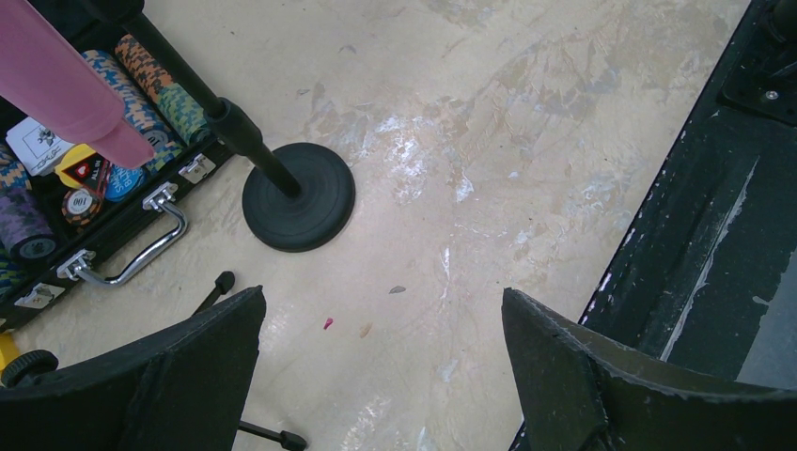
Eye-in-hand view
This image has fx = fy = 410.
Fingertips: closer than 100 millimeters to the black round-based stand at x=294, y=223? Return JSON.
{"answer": false}
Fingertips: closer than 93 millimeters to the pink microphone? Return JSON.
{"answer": false}
